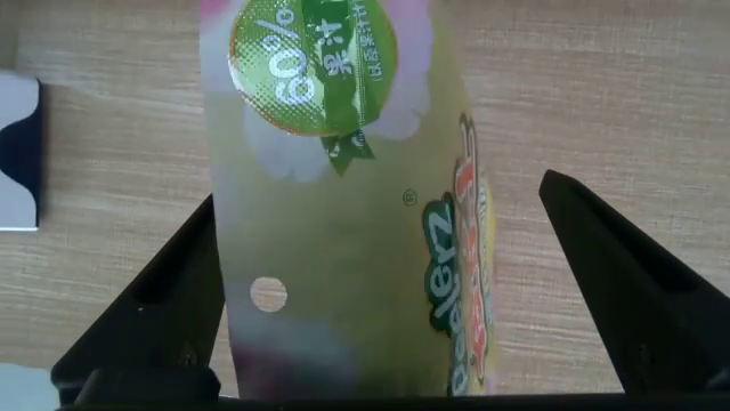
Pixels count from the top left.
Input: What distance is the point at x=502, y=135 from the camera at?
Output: 25.1 cm
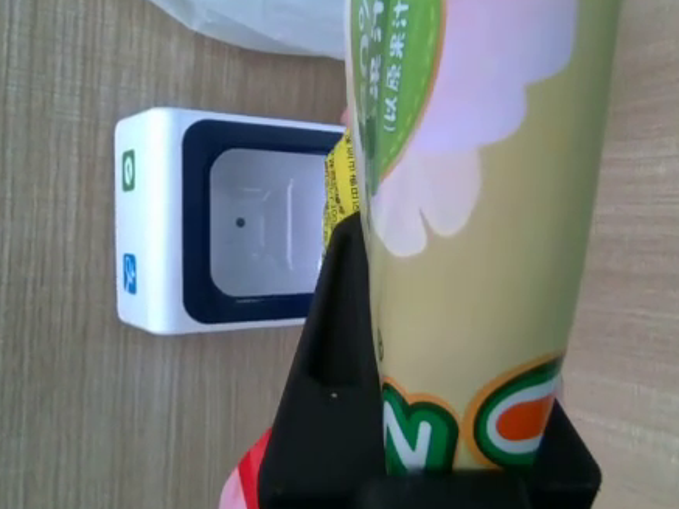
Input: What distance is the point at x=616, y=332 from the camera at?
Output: 37.2 cm
